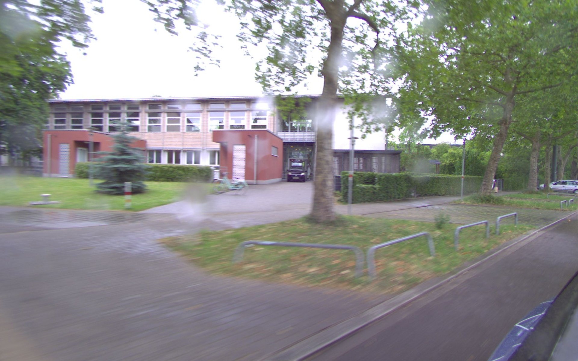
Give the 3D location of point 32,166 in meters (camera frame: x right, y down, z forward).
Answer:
(-26.08, -1.01, 30.83)

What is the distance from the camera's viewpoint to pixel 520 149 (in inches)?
1624

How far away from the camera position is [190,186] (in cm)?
1795

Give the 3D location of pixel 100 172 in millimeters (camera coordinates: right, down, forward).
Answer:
(-8569, -195, 13875)

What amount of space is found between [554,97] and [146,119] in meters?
36.2

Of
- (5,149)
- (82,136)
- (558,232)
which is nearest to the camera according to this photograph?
(558,232)

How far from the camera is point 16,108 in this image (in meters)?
25.3

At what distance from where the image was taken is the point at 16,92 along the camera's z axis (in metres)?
25.5

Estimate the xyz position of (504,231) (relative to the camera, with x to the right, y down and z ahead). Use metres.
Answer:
(5.77, 1.37, 7.86)

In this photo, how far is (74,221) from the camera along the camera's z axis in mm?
7901

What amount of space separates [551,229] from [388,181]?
27.7 feet

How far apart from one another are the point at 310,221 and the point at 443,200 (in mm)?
12853

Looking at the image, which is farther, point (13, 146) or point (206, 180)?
point (13, 146)

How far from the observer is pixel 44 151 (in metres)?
25.8

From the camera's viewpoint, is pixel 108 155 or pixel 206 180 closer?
pixel 108 155

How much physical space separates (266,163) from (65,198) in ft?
41.7

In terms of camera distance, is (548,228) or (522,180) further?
(522,180)

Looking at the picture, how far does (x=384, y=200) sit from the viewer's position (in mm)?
16669

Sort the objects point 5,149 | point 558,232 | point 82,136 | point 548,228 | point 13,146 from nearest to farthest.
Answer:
point 558,232 < point 548,228 < point 82,136 < point 5,149 < point 13,146

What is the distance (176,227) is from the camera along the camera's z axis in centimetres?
749

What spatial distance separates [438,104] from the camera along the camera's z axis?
50.4ft

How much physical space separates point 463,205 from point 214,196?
41.1 feet

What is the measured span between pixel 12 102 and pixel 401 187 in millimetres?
31853
